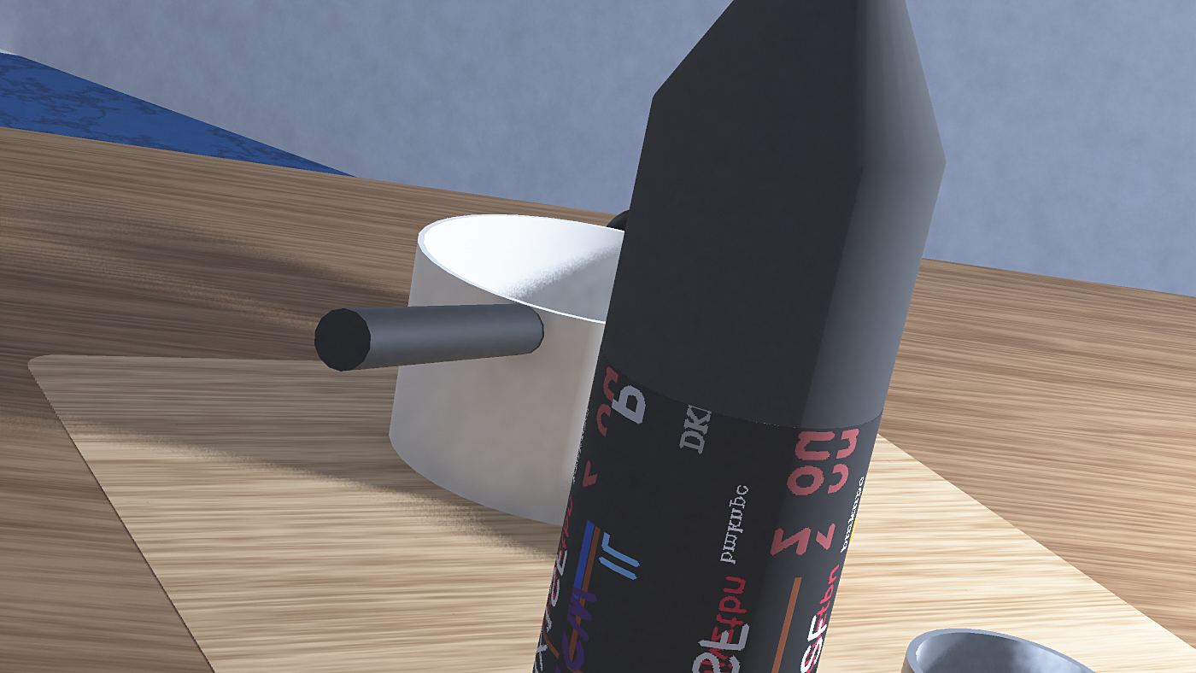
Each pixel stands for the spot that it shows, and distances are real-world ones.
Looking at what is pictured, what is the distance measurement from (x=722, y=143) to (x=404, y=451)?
0.390 metres

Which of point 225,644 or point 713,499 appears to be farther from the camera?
point 225,644

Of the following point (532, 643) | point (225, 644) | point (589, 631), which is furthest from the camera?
point (532, 643)

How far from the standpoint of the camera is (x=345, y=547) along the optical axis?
80.3 centimetres

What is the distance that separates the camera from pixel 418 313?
0.731m

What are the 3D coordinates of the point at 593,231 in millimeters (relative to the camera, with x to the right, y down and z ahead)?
(-2, -53, 999)

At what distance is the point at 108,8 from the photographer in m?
4.890

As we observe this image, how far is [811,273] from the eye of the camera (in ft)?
1.812

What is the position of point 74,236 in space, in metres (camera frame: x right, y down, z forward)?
(-0.298, -0.057, 1.133)

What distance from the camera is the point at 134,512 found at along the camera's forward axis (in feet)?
2.608

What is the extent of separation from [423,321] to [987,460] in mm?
447

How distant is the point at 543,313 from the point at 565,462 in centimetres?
6.7

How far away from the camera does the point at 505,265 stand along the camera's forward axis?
0.991 meters

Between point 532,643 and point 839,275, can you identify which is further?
point 532,643

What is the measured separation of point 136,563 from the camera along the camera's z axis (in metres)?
0.753

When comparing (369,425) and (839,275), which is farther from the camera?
(369,425)

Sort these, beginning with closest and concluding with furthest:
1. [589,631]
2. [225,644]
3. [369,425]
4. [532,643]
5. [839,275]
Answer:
1. [839,275]
2. [589,631]
3. [225,644]
4. [532,643]
5. [369,425]

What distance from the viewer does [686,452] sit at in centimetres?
57.1

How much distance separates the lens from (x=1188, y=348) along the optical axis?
1.401 m

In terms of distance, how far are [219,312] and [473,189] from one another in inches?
132.11

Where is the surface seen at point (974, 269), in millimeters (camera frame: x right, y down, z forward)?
(285, -51, 1505)

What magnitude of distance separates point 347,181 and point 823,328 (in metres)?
0.861

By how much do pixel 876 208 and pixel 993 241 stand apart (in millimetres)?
3302
